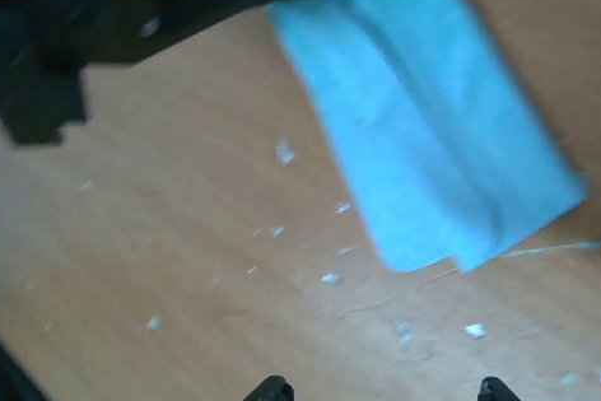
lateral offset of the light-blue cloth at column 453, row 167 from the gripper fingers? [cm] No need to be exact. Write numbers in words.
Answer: Right two centimetres
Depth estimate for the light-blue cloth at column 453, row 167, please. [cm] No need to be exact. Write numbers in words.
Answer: Sixteen centimetres
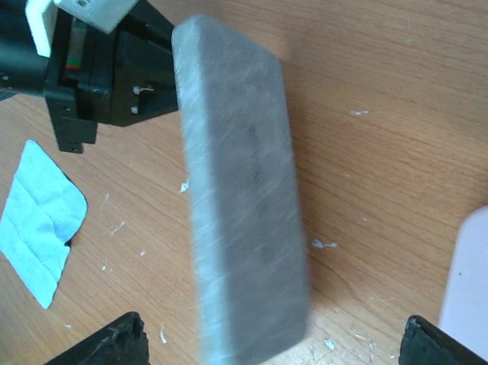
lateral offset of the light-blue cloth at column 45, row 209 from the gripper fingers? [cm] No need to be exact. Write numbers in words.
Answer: Left twenty-three centimetres
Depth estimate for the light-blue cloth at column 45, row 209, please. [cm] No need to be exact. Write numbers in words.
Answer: Thirty-six centimetres
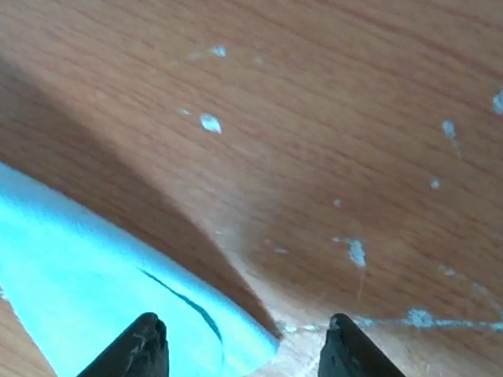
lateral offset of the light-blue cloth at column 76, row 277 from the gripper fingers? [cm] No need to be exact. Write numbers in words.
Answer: Left five centimetres
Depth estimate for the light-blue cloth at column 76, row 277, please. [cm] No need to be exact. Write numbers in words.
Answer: Fourteen centimetres
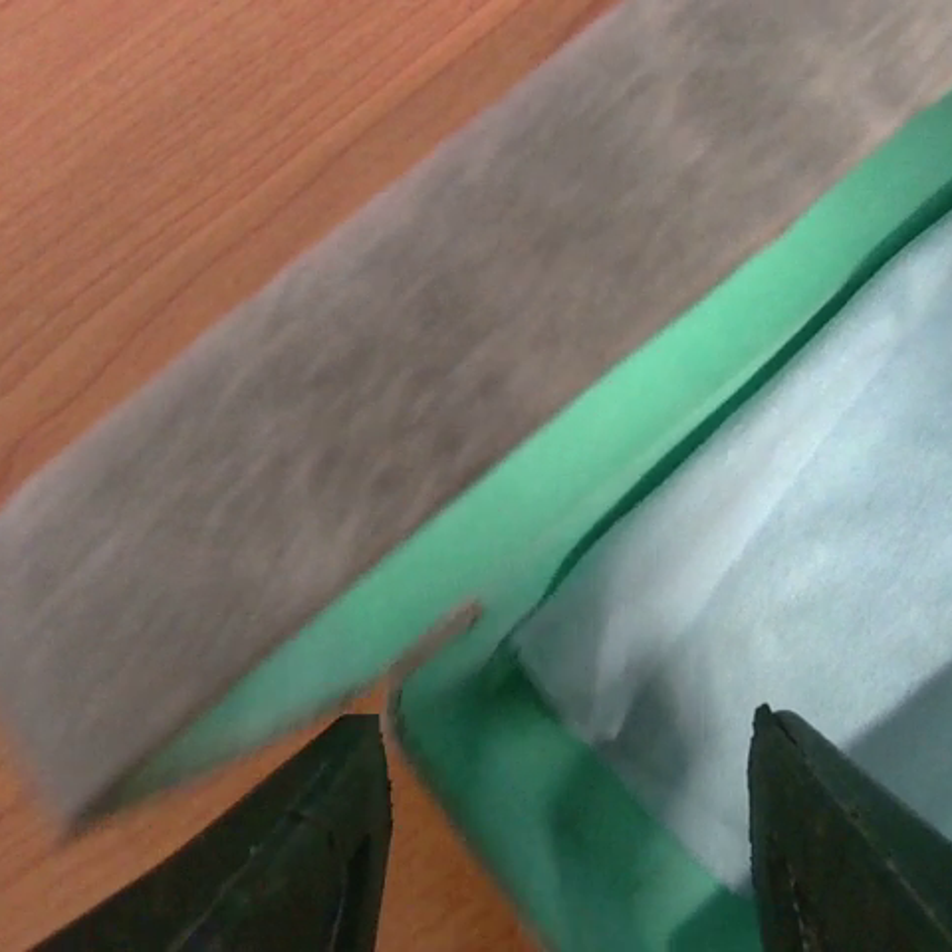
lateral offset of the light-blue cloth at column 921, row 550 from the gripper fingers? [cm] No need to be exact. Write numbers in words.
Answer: Right five centimetres
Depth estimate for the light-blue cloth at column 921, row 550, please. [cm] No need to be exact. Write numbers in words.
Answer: Eleven centimetres
